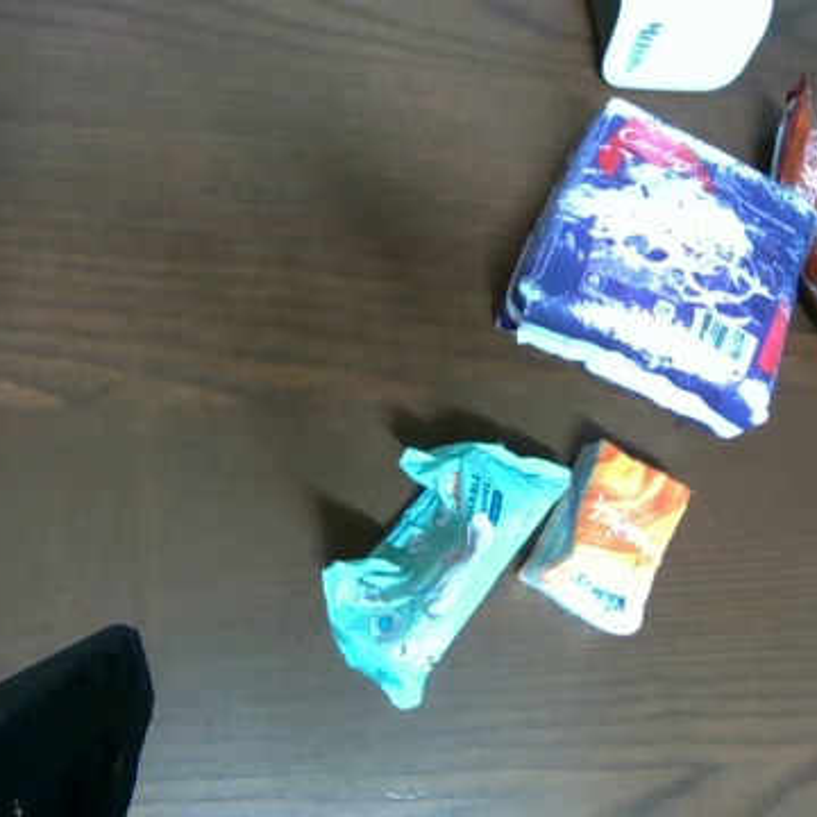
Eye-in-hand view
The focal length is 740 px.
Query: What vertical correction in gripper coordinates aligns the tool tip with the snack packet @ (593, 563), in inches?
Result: down by 5.0 in
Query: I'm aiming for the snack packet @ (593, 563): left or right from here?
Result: right
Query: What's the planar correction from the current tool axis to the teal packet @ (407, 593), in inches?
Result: left by 1.4 in / down by 4.9 in
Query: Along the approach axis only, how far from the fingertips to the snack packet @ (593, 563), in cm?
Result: 18.6 cm
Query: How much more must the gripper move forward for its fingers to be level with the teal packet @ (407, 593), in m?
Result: 0.162 m
